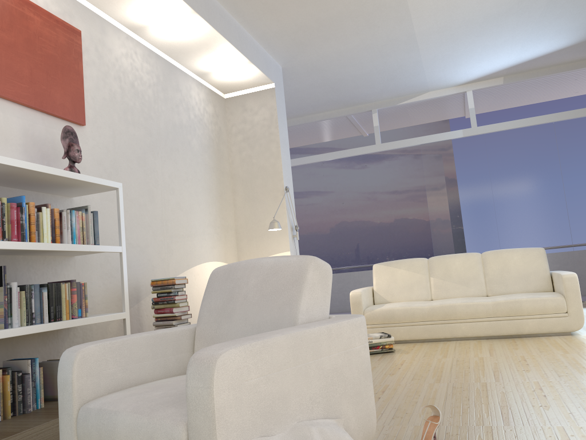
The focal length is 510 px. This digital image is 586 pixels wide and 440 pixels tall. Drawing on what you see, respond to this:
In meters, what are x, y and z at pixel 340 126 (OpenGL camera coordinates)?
(0.90, 1.76, -9.53)

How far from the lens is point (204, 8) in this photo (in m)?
4.80

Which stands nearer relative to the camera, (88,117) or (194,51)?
(88,117)

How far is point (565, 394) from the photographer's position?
273 cm

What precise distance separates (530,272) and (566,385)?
103 inches

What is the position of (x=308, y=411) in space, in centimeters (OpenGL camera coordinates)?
(5, -64, -170)

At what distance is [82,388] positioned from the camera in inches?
75.4

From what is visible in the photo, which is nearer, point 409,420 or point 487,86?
point 409,420

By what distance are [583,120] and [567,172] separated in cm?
80

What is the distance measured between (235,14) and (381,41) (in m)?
1.98

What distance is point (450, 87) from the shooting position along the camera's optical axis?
8.24 m

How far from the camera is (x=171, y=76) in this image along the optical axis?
547 centimetres

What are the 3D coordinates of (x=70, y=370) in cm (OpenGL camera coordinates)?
(-84, -57, -191)

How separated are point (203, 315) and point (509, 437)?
1425 mm

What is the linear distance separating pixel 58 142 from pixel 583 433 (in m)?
3.70

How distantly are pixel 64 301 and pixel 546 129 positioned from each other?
7268 millimetres

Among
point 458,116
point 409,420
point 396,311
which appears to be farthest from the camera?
point 458,116

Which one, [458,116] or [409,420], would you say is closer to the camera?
[409,420]

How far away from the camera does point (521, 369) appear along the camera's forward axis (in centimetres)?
343

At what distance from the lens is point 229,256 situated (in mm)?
6229

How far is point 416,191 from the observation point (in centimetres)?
1463

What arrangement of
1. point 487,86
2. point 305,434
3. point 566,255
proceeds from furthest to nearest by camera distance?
point 487,86, point 566,255, point 305,434

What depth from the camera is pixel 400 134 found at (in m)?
15.2
